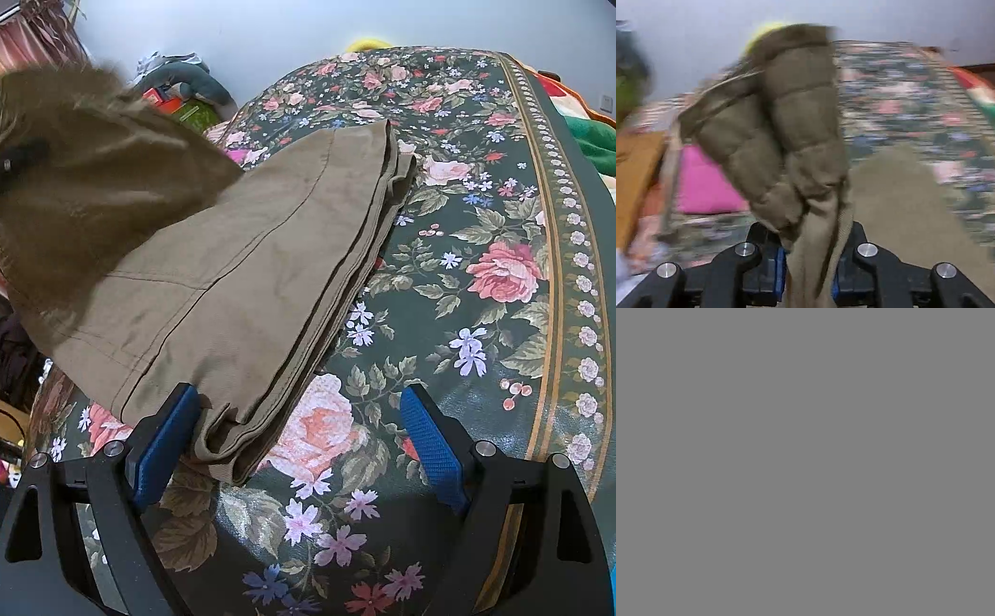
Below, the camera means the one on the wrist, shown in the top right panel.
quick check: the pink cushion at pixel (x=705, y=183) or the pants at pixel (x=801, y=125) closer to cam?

pants

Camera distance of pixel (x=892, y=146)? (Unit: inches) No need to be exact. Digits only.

16

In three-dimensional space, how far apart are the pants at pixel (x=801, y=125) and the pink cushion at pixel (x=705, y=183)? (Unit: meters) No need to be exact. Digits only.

0.45

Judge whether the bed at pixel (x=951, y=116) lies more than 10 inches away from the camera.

Yes.

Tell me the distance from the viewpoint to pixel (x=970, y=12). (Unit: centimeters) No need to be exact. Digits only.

139

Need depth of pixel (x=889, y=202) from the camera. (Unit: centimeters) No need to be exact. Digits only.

33

